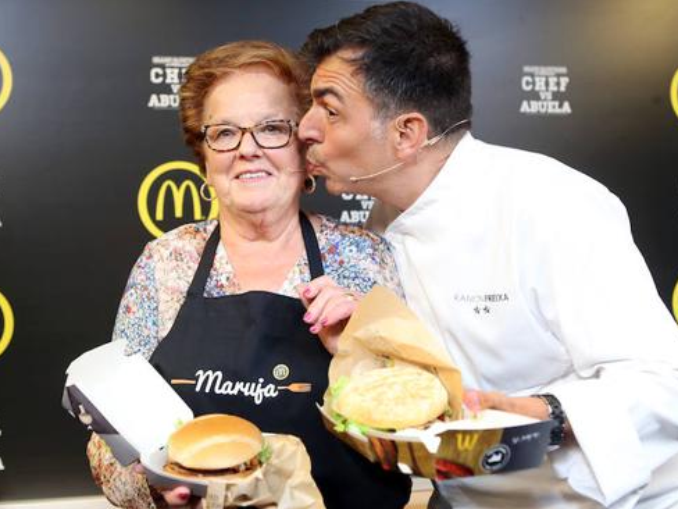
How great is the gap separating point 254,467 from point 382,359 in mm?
261

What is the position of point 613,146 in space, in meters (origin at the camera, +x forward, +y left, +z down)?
(3.38, -0.90, -0.35)

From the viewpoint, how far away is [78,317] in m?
2.97

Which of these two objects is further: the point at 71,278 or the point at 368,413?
the point at 71,278

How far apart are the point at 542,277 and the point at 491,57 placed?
5.82 ft

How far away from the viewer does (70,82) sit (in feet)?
9.74

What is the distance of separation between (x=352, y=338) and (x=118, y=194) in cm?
159

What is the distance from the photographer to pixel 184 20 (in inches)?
120

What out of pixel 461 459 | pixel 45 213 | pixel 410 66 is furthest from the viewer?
pixel 45 213

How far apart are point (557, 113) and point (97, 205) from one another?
1504mm

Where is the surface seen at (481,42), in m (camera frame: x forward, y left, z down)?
(3.26, -0.46, -0.68)

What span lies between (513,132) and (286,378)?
182cm

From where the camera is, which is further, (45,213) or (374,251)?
(45,213)

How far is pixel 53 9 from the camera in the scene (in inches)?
116

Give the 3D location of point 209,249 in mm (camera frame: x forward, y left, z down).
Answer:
(1836, 237, -9)

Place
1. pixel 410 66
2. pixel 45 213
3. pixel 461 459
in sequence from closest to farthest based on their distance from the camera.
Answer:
1. pixel 461 459
2. pixel 410 66
3. pixel 45 213

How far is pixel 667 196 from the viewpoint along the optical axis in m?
3.43

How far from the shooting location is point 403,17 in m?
1.74

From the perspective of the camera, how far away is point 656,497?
5.60 ft

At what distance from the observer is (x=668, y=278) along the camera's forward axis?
11.3 feet

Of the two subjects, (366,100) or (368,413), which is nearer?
(368,413)

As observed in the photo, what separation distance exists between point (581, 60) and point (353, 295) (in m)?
1.98

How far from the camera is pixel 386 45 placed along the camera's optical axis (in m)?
1.73
